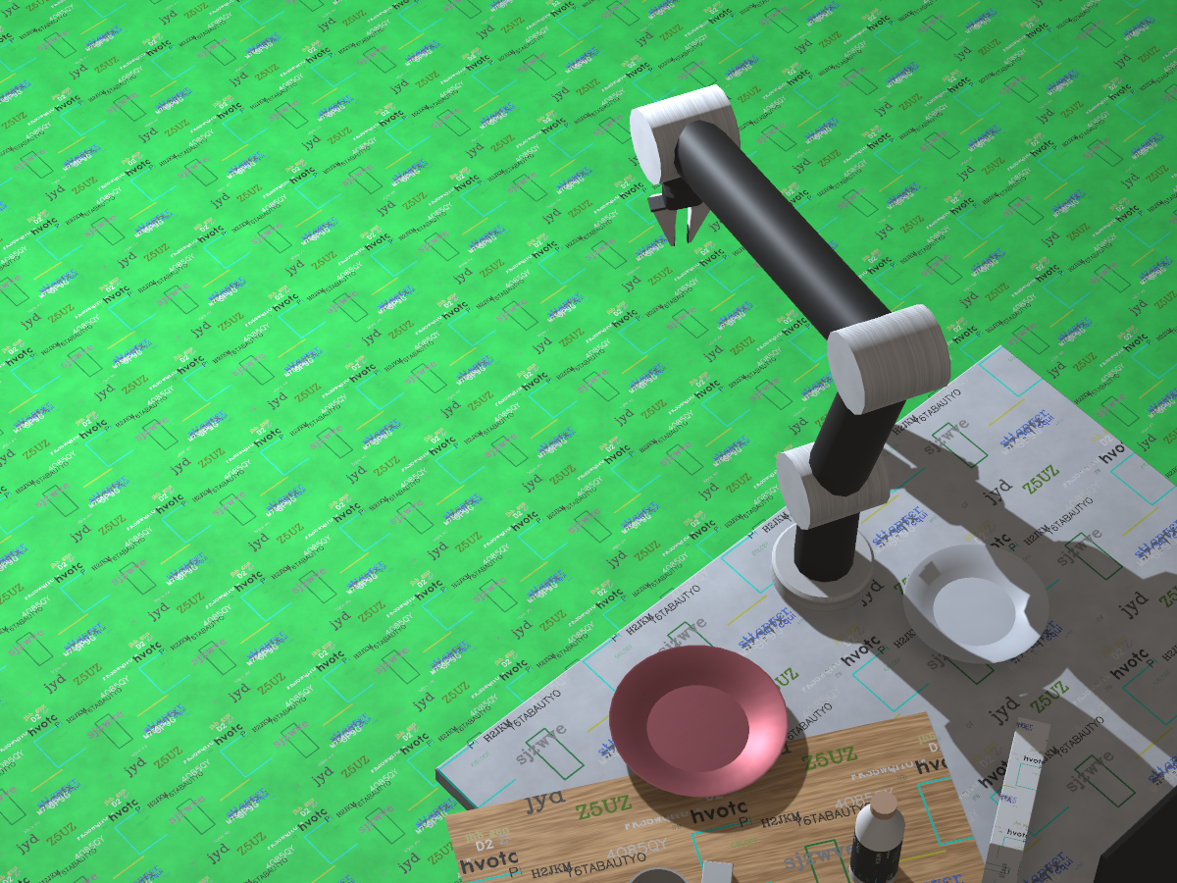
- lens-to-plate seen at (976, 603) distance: 14 ft
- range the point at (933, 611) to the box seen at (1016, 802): 1 ft
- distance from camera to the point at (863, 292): 12 ft
